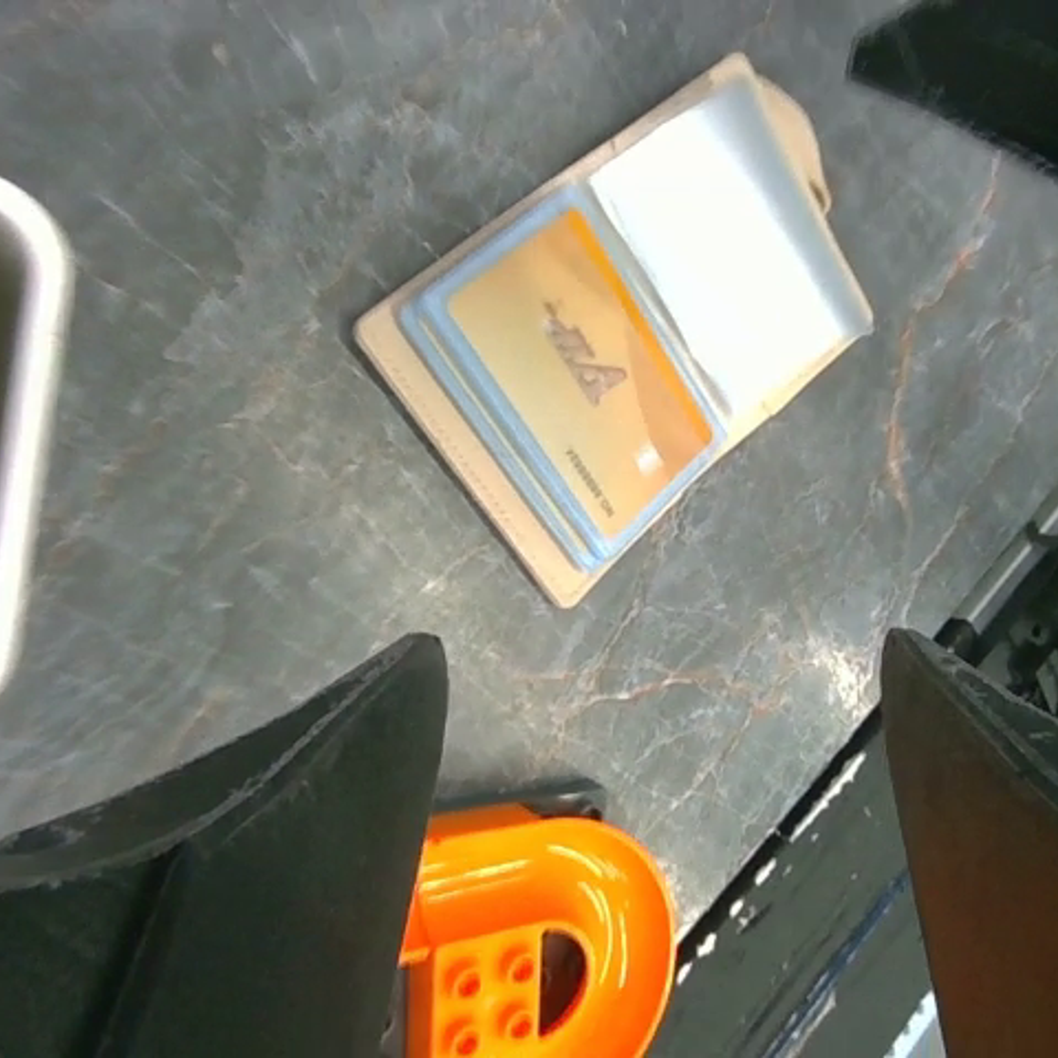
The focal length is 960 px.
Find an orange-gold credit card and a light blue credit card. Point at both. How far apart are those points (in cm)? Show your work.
Orange-gold credit card: at (583, 375), depth ≈ 27.9 cm
Light blue credit card: at (433, 331), depth ≈ 25.2 cm
Offset across the image ≈ 3.8 cm
Depth offset = 27.9 - 25.2 = 2.7 cm
Distance = √(offset across the image² + depth offset²) = √(3.8² + 2.7²) = 4.7 cm
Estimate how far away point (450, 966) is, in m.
0.252
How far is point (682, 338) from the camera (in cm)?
30.2
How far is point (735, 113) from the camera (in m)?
0.307
